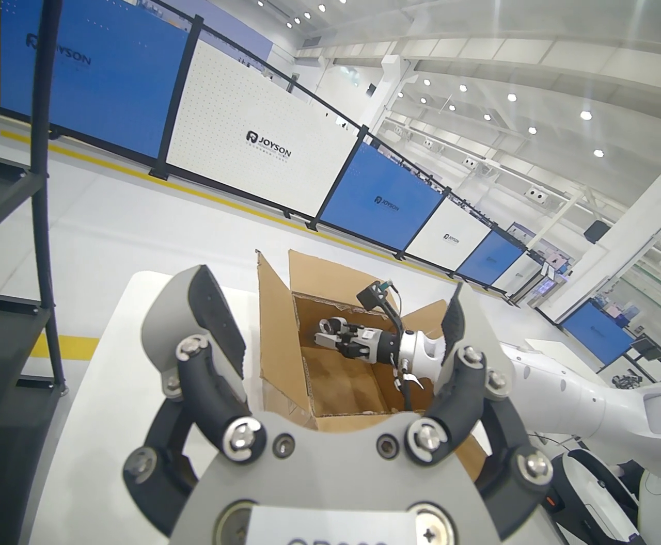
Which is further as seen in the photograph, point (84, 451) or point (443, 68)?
point (443, 68)

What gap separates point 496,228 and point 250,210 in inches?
147.19

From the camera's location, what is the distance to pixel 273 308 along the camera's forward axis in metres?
0.34

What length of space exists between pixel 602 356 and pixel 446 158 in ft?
18.84

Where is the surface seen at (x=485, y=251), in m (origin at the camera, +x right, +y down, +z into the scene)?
(2.551, -0.376, 4.179)

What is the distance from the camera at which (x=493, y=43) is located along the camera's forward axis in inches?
167.86

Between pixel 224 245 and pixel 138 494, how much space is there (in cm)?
188.8

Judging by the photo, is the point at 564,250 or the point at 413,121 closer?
the point at 564,250

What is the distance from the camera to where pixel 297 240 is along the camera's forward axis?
239.9 centimetres

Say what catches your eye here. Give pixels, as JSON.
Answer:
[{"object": "box", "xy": [278, 314]}]

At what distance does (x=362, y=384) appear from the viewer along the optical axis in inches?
23.65

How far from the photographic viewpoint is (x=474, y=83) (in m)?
5.17

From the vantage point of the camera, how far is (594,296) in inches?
195.67

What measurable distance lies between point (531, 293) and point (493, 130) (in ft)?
13.61

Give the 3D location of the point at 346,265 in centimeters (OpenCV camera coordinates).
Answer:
(11.0, -8.4, 256.2)

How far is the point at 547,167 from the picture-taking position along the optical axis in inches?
216.73

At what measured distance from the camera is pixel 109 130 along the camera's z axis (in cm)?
170.4

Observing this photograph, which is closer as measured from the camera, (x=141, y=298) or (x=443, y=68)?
(x=141, y=298)
